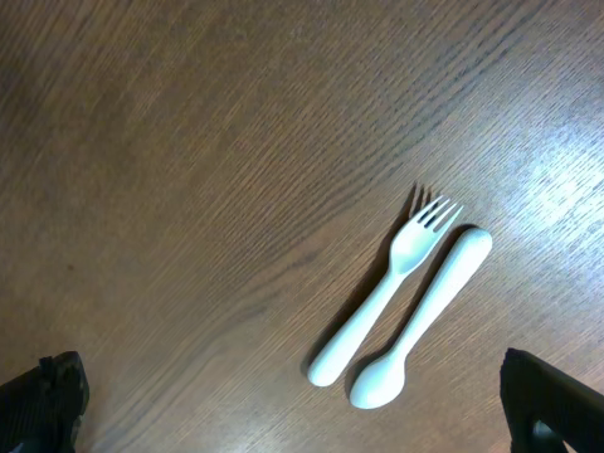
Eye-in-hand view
- Would you say the white spoon @ <380, 379> is left or right of the gripper?
- right
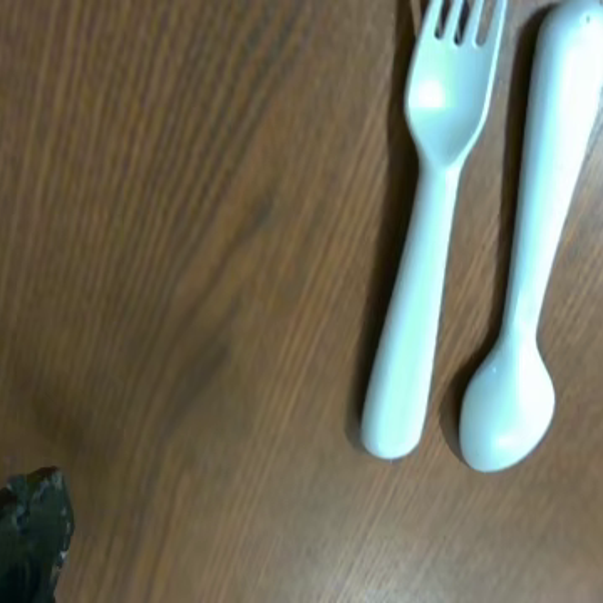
- Would you say the white fork is left or right of the gripper?
- right
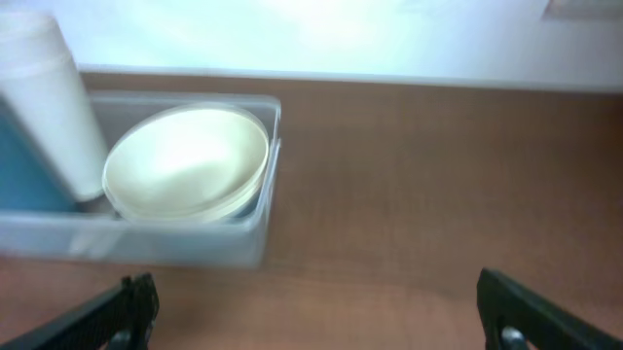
- Would you say the container @ <70, 236> is left or right of the gripper?
- left
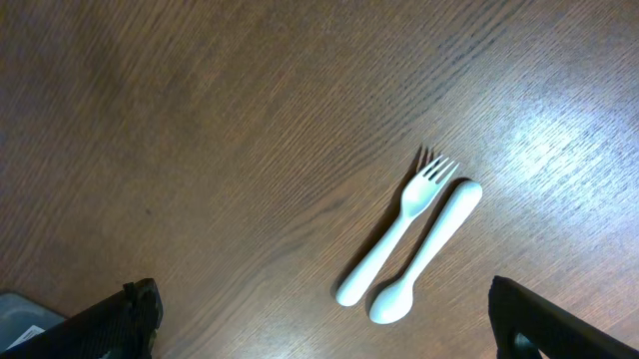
- Would you say the white fork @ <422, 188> is left or right of the gripper?
- right
